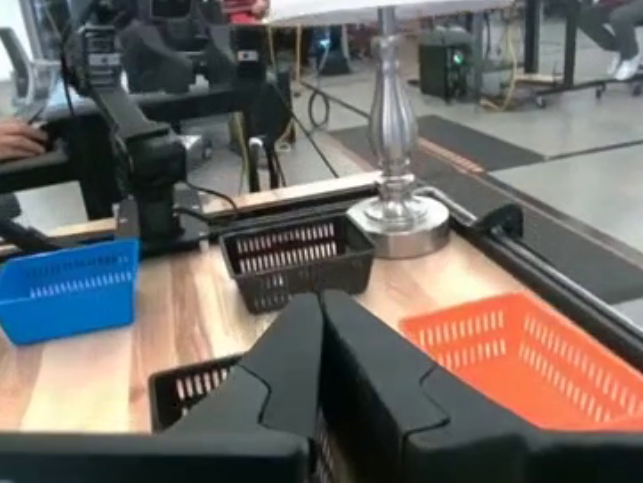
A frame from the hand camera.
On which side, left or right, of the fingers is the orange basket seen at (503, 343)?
right
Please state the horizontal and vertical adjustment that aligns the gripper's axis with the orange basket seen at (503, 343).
201 mm right and 222 mm down
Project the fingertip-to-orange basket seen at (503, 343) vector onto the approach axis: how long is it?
336 mm
